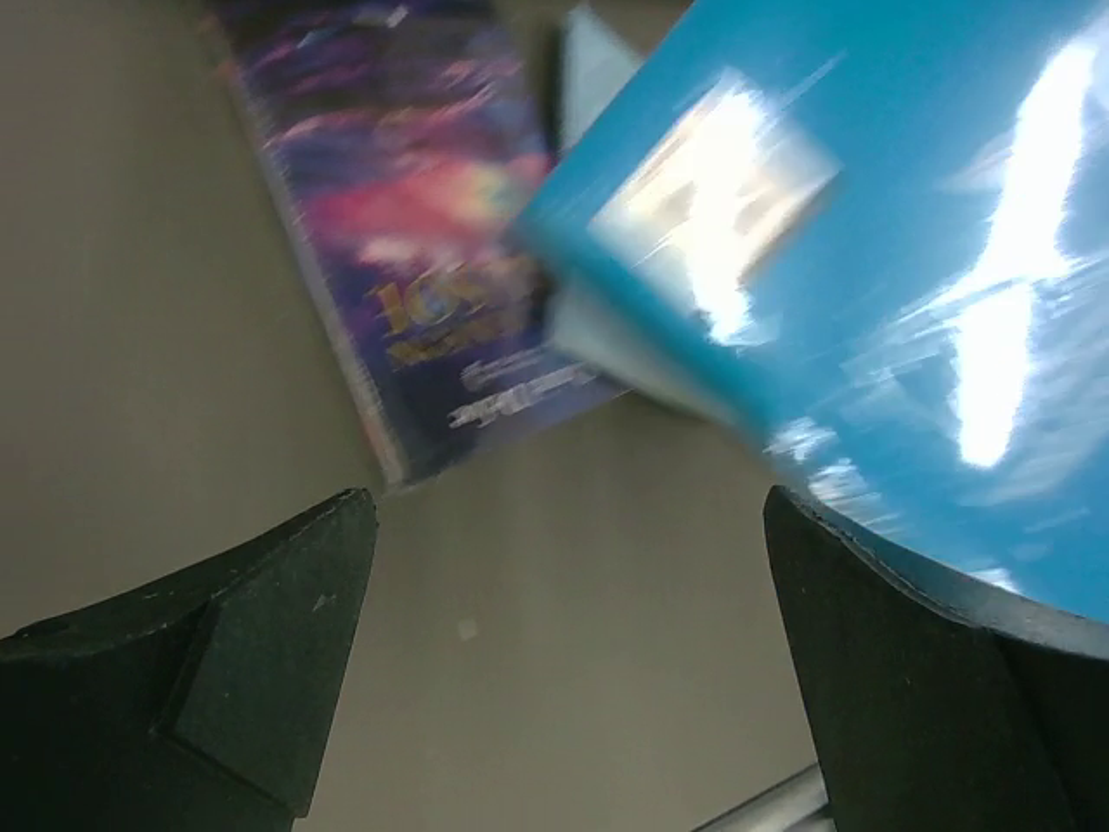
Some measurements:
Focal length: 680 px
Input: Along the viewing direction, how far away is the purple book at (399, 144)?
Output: 29.6 centimetres
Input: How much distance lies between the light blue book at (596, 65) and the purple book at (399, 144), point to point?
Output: 14.7 centimetres
